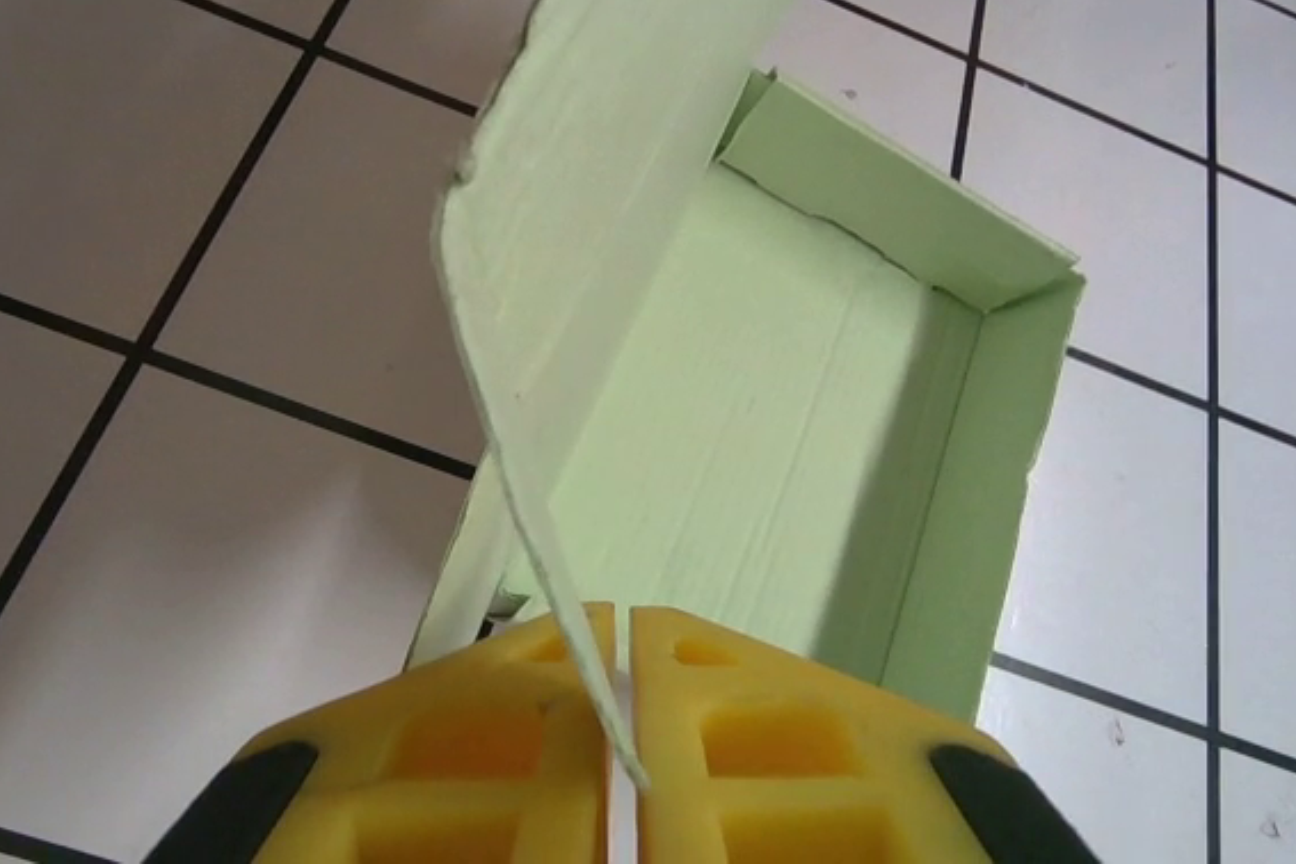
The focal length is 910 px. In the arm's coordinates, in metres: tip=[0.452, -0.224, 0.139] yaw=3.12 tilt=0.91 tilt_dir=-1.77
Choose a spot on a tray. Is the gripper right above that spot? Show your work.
Tray: pixel (798, 430)
Going straight down, the gripper lands at: (492, 695)
Error right in the image ≈ 0.082 m
Error up in the image ≈ 0.069 m
Image right, in the arm's axes = (cos(yaw), sin(yaw)) = (cos(3.12), sin(3.12)) = (-1.000, 0.022)
Image up, in the arm's axes = (-sin(yaw), cos(yaw)) = (-0.022, -1.000)
Move = error right × image right + error up × image up = 0.082 × (-1.000, 0.022) + 0.069 × (-0.022, -1.000) = (-0.084, -0.067) m
Goal = tip + move = (0.452, -0.224) + (-0.084, -0.067) = (0.368, -0.291) m
Length of the move = √((-0.084)² + (-0.067)²) = 0.107 m
Lined up (within 0.02 m)? 0.107 ≥ 0.02, so no
